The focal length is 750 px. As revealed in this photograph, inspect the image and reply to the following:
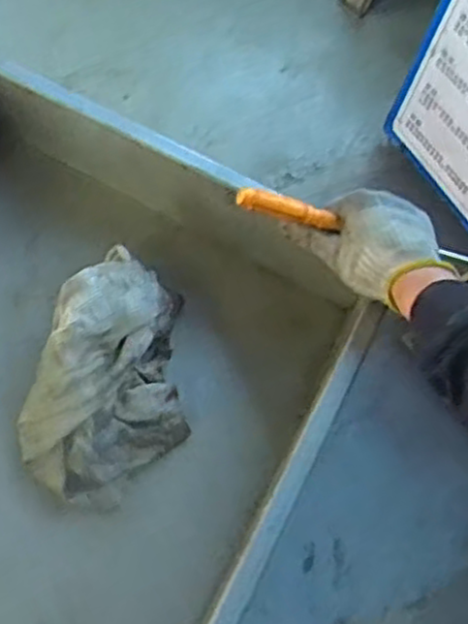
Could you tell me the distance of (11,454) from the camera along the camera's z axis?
2.418 ft

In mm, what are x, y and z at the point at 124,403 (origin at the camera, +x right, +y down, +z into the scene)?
(-109, 89, 749)

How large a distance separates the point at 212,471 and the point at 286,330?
193mm

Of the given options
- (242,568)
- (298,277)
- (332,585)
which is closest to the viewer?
(242,568)

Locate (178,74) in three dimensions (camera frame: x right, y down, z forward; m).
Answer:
(-0.159, -0.688, 2.100)

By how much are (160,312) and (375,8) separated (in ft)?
5.403

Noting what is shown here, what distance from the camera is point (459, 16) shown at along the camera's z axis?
1544 mm

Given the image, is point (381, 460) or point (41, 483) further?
point (381, 460)

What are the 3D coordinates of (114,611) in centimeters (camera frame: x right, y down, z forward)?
(-11.1, 27.1, 71.4)

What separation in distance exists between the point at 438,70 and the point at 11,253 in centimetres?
121.7

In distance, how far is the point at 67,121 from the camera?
82.4 cm

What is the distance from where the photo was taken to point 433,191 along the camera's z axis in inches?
76.04

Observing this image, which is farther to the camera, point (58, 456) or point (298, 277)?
point (298, 277)

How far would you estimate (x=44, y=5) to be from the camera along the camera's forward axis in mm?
2115

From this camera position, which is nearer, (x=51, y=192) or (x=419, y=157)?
(x=51, y=192)

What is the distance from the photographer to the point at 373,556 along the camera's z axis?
1.584m

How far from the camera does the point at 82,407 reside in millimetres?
730

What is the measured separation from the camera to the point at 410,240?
708 mm

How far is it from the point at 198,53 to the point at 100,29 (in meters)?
0.304

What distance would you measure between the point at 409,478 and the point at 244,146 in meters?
0.935

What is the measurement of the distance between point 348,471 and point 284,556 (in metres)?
0.212

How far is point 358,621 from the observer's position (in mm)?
1557

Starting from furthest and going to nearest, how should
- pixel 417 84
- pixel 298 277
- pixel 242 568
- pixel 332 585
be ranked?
pixel 417 84, pixel 332 585, pixel 298 277, pixel 242 568
